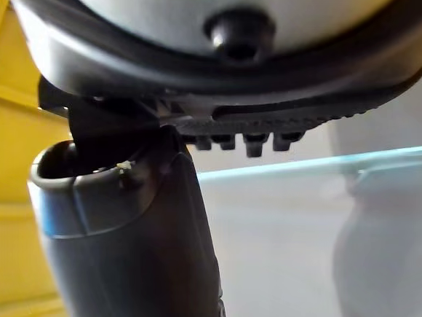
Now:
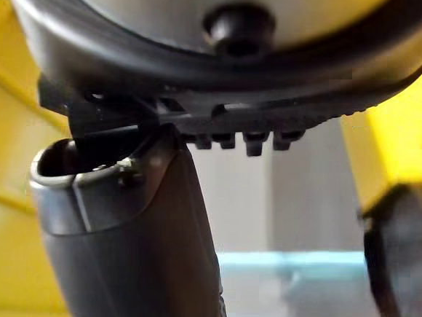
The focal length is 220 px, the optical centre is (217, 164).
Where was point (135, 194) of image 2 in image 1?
on the gripper
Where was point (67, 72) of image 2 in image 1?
on the gripper
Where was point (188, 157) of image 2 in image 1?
on the gripper
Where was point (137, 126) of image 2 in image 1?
moved
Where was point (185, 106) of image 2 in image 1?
on the gripper
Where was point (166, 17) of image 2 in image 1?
moved
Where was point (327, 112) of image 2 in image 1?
on the gripper
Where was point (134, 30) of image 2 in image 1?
moved
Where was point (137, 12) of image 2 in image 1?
moved
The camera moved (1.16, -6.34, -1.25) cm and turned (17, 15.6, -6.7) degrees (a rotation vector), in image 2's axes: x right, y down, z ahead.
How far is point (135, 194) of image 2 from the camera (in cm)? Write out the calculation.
Same point in image 1: it moves with the camera, so can't triangulate
Depth by eye ≈ 6.0 cm
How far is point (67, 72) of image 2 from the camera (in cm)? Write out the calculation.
Same point in image 1: it moves with the camera, so can't triangulate
Depth by eye ≈ 5.8 cm
